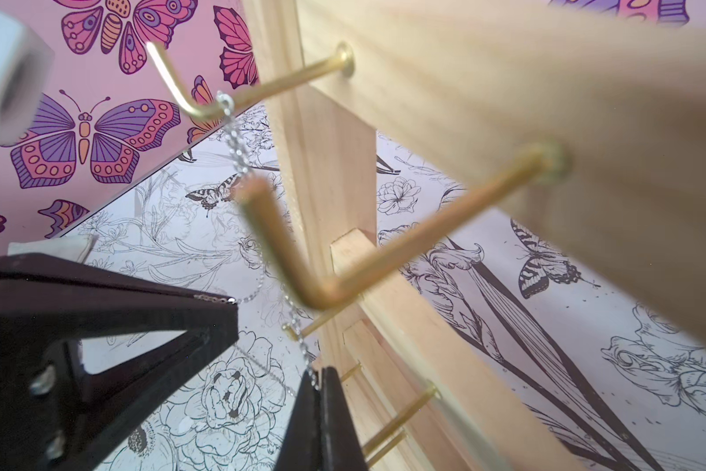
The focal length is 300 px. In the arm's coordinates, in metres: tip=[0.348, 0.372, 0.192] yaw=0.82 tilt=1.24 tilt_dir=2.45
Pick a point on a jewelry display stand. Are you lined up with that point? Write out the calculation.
Jewelry display stand: pixel (498, 72)
Going straight down, the gripper lands at: (359, 466)
Gap right in the picture ≈ 0.040 m
Gap up in the picture ≈ 0.016 m
Picture right, in the arm's axes = (cos(yaw), sin(yaw)) = (cos(0.82), sin(0.82)) = (0.682, 0.731)
Picture up, in the arm's axes = (-sin(yaw), cos(yaw)) = (-0.731, 0.682)
Move = gap right × picture right + gap up × picture up = 0.040 × (0.682, 0.731) + 0.016 × (-0.731, 0.682) = (0.016, 0.040) m
Goal = tip + move = (0.348, 0.372) + (0.016, 0.040) = (0.364, 0.412) m
Length of the move = √(0.016² + 0.040²) = 0.043 m
Lined up (within 0.02 m)? 0.043 ≥ 0.02, so no
